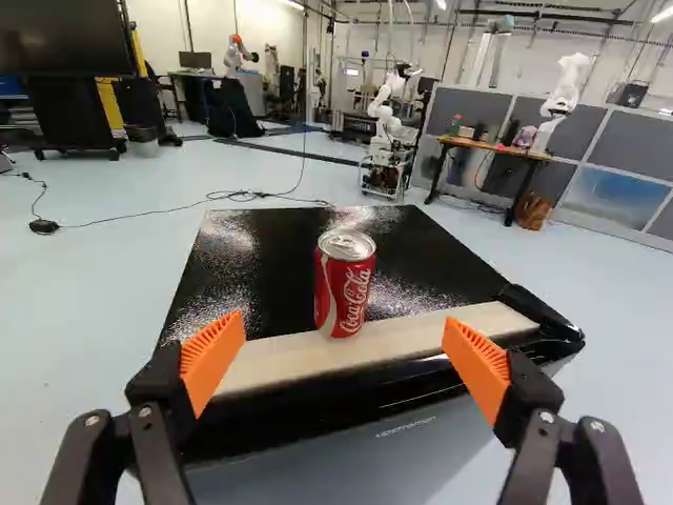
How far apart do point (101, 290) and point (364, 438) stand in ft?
5.456

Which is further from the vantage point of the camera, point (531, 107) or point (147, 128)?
point (147, 128)

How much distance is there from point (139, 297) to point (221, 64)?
6918mm

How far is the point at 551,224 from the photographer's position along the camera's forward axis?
9.639ft

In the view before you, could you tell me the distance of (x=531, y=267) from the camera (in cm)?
205.2

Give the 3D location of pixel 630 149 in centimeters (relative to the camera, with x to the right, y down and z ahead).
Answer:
(282.2, -115.5, 238.4)

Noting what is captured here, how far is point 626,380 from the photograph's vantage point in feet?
4.031

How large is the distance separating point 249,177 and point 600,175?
3.889 meters

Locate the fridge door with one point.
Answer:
(389,447)

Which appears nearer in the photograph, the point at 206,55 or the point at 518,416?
the point at 518,416

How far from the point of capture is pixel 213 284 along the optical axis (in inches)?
13.59

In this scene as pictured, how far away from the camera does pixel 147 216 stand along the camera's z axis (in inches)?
78.59

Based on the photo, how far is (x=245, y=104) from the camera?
4717 millimetres

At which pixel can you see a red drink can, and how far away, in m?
(346, 284), 0.230 m

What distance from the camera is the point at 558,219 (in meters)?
2.960

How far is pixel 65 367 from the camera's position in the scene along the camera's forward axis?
94.2cm

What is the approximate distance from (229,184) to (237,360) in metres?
2.967

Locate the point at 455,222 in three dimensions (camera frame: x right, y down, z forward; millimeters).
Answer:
(1169, -460, 2673)

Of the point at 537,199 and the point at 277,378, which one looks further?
the point at 537,199
